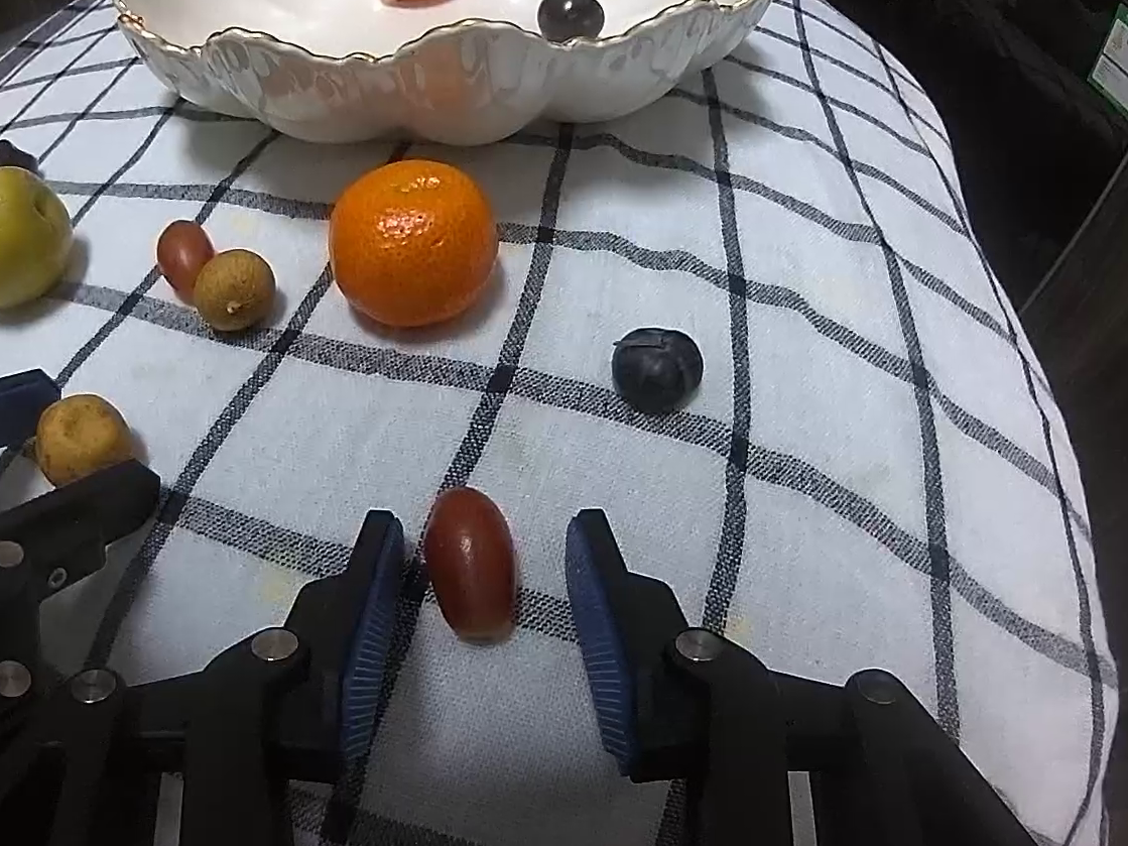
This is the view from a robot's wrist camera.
Input: To protect a centred gripper from the blueberry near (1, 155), on which side should a bumper pad go, left or right?
(A) left
(B) right
Output: (A)
Input: Someone named the side of the red oval fruit near (466, 532) that the blueberry is on and got it right. Which side did they name, left or right?
(A) right
(B) left
Output: (B)
Input: If this photo were flipped upside down, would the dark round fruit near (656, 364) appear above the blueberry?
(A) yes
(B) no
Output: (A)
Input: If the picture were reflected across its vertical centre line, is the dark round fruit near (656, 364) then to the left or right of the red oval fruit near (466, 532)?
(A) left
(B) right
Output: (A)
Input: To touch the blueberry, would the camera have to travel farther than the red oval fruit near (466, 532) is from it?
(A) no
(B) yes
Output: (B)
